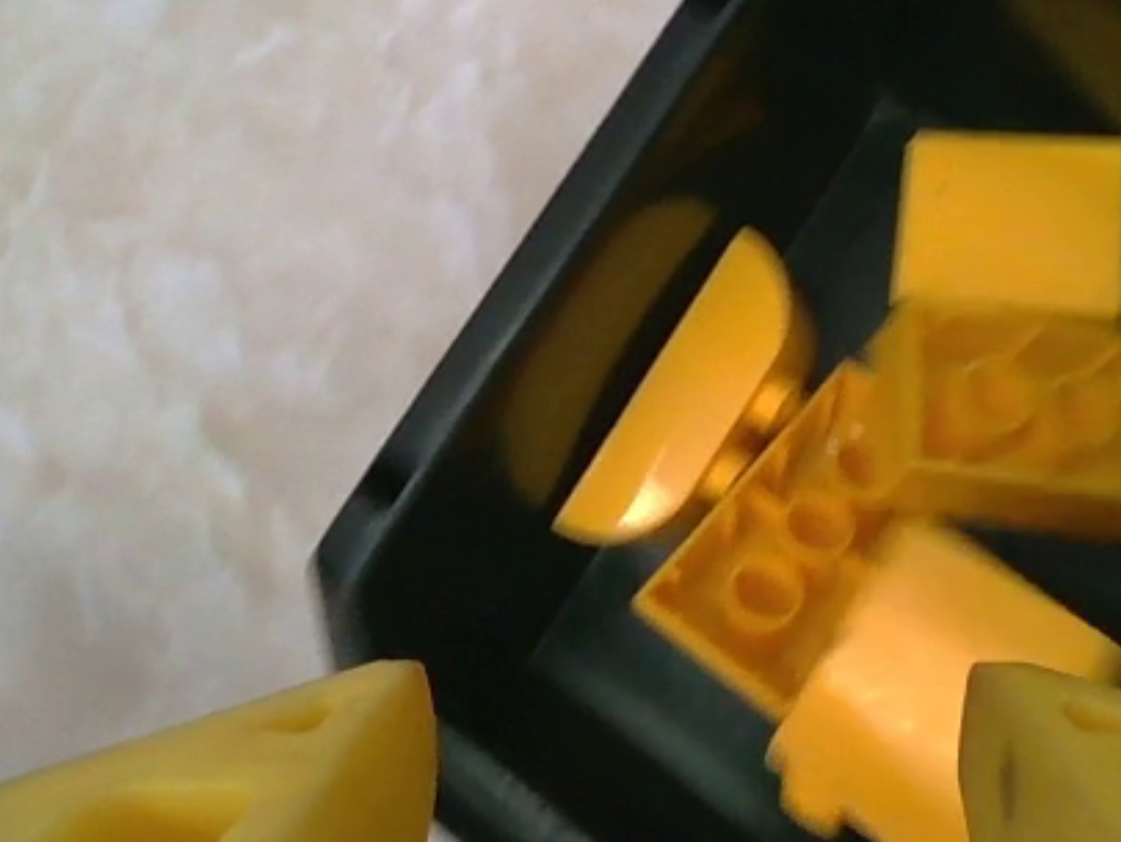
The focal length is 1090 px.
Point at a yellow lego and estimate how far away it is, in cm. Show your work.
Position in the image: (1011, 219)
Edges: (1020, 305), (1036, 135)
Apparent size = √((1036 − 1020)² + (305 − 135)²) = 171 px
Real size ≈ 3.1 cm
Depth = focal length × real size ÷ apparent size = 1090 × 3.1 ÷ 171 = 19.8 cm
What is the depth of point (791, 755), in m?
0.15
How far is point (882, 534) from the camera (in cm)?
18.6
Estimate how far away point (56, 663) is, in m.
0.26
